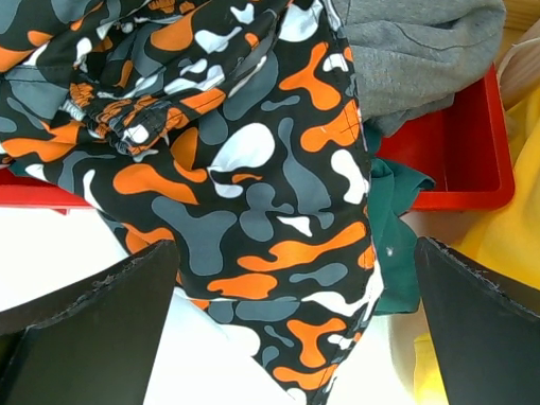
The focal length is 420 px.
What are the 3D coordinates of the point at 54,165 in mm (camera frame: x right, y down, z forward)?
(-134, -23, 266)

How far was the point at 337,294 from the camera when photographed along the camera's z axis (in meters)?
0.256

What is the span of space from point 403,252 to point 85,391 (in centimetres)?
25.8

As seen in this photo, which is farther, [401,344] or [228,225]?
[401,344]

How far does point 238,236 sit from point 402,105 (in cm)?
16.1

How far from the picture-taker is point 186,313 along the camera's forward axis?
341mm

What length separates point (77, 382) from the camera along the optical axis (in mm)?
87

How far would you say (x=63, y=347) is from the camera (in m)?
0.082

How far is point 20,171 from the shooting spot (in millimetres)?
300

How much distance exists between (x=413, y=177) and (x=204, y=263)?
0.550 feet

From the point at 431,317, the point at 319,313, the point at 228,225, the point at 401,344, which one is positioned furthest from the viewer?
the point at 401,344

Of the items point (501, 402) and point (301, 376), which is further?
point (301, 376)

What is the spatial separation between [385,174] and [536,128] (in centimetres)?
12.9

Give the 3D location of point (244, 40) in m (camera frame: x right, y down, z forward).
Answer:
(-0.015, -0.095, 0.243)

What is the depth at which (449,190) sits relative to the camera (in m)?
0.371

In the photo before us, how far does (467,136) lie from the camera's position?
1.146 ft

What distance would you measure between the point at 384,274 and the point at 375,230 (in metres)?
0.041

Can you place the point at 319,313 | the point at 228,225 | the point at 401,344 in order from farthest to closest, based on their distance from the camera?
the point at 401,344 → the point at 319,313 → the point at 228,225

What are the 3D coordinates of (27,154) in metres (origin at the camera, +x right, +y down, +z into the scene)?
(-0.151, -0.030, 0.266)

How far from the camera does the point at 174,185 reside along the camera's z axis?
242 mm

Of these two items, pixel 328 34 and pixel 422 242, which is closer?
pixel 422 242

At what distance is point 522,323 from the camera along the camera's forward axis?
7.6cm

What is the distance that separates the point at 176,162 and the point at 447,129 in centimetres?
26.0
